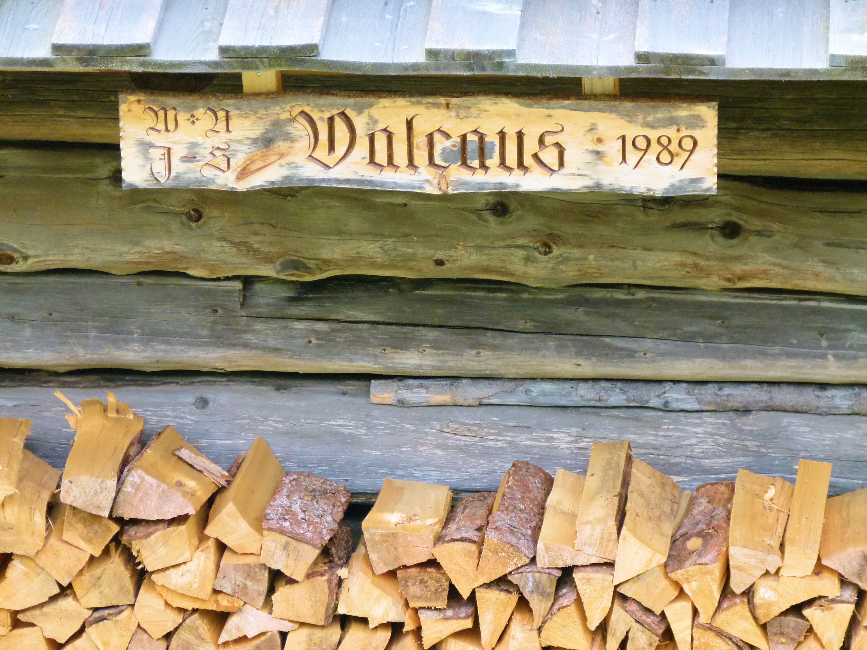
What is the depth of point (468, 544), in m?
9.400
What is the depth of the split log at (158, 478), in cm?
945.3
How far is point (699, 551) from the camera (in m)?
9.015
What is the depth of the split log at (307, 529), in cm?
938.9
